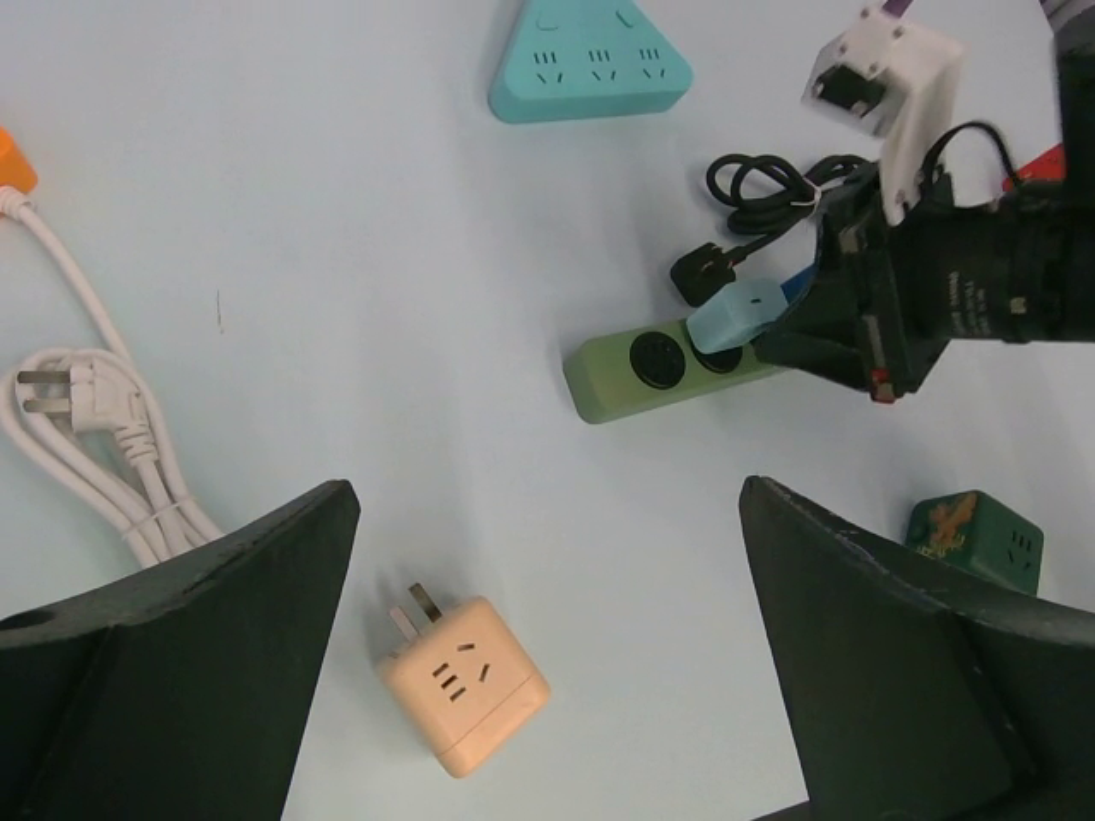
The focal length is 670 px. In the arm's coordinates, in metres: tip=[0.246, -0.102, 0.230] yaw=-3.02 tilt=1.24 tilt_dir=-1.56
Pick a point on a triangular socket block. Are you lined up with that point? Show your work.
Triangular socket block: pixel (591, 65)
Spot straight below the gripper: (421, 583)
Error right in the picture ≈ 0.089 m
Error up in the picture ≈ 0.345 m
Picture right, in the arm's axes = (cos(yaw), sin(yaw)) = (cos(-3.02), sin(-3.02)) = (-0.993, -0.121)
Picture up, in the arm's axes = (-sin(yaw), cos(yaw)) = (0.121, -0.993)
Move = error right · picture right + error up · picture up = 0.089 · (-0.993, -0.121) + 0.345 · (0.121, -0.993) = (-0.047, -0.353) m
Target = tip + move = (0.246, -0.102) + (-0.047, -0.353) = (0.199, -0.455) m
Distance to move = √((-0.047)² + (-0.353)²) = 0.356 m
Lined up (within 0.02 m)? 0.356 ≥ 0.02, so no
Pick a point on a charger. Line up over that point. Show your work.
Charger: pixel (739, 317)
Spot straight below the gripper: (421, 583)
Error right in the picture ≈ 0.162 m
Error up in the picture ≈ 0.146 m
Picture right, in the arm's axes = (cos(yaw), sin(yaw)) = (cos(-3.02), sin(-3.02)) = (-0.993, -0.121)
Picture up, in the arm's axes = (-sin(yaw), cos(yaw)) = (0.121, -0.993)
Move = error right · picture right + error up · picture up = 0.162 · (-0.993, -0.121) + 0.146 · (0.121, -0.993) = (-0.143, -0.165) m
Target = tip + move = (0.246, -0.102) + (-0.143, -0.165) = (0.103, -0.267) m
Distance to move = √((-0.143)² + (-0.165)²) = 0.218 m
Lined up before the move (within 0.02 m)? 0.218 ≥ 0.02, so no
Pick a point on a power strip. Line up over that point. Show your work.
Power strip: pixel (596, 390)
Spot straight below the gripper: (421, 583)
Error right in the picture ≈ 0.092 m
Error up in the picture ≈ 0.111 m
Picture right, in the arm's axes = (cos(yaw), sin(yaw)) = (cos(-3.02), sin(-3.02)) = (-0.993, -0.121)
Picture up, in the arm's axes = (-sin(yaw), cos(yaw)) = (0.121, -0.993)
Move = error right · picture right + error up · picture up = 0.092 · (-0.993, -0.121) + 0.111 · (0.121, -0.993) = (-0.078, -0.121) m
Target = tip + move = (0.246, -0.102) + (-0.078, -0.121) = (0.168, -0.223) m
Distance to move = √((-0.078)² + (-0.121)²) = 0.144 m
Lined up before the move (within 0.02 m)? 0.144 ≥ 0.02, so no
